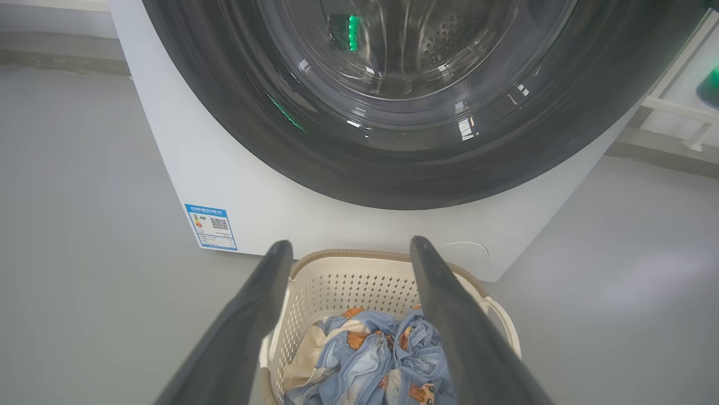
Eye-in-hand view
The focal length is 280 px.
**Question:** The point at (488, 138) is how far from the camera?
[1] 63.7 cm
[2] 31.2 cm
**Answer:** 2

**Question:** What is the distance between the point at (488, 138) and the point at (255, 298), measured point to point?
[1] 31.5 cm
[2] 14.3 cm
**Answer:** 1

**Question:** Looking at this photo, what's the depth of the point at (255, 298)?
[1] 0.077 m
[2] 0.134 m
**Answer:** 1

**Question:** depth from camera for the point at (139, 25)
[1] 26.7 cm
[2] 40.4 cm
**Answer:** 1

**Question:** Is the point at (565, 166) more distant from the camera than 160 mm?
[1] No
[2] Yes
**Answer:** 2

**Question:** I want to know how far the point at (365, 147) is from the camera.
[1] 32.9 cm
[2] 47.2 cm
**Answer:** 1

